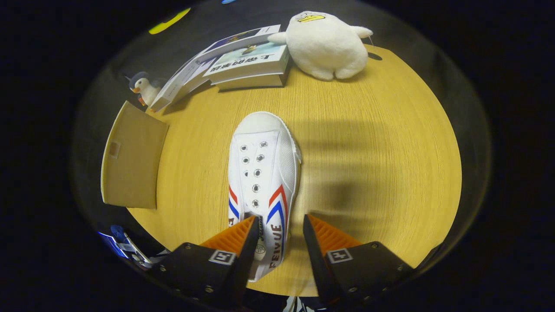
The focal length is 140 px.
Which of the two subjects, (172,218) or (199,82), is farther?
(199,82)

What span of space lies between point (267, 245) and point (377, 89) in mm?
330

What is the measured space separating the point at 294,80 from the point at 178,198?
0.362m

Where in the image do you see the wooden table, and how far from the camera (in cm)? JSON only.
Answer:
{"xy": [369, 173], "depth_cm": 16.2}

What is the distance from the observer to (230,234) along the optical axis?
9.8cm

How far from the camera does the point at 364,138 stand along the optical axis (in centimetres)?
17.6

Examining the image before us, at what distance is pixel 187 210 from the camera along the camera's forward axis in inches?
8.52

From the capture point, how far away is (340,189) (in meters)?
0.166

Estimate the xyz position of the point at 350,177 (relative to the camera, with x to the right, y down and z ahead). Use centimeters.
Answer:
(8.8, 2.4, 16.7)

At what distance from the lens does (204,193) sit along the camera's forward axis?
0.215 m

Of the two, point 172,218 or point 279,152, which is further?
point 172,218

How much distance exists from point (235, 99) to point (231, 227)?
26.9cm

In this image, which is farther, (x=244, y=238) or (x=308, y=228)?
(x=308, y=228)

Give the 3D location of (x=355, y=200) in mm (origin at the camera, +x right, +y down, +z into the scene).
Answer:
(93, 56, 157)

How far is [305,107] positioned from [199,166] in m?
0.222

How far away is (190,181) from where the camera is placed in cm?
23.1

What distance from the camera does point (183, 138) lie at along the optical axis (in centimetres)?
27.2

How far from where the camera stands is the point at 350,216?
0.153 metres
